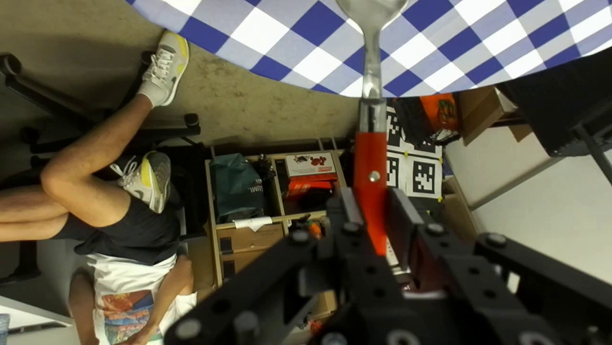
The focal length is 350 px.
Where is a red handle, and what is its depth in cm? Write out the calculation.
Pixel: (368, 183)
Endpoints: (355, 193), (385, 193)
Span in the image = 385 - 355 = 30 px
Real span ~ 1.4 cm
Distance from the camera = focal length * real span / span in the image = 350 * 1.4 / 30 = 16.3 cm
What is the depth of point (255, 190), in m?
1.685
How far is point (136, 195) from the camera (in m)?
1.112
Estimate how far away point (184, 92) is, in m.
1.436
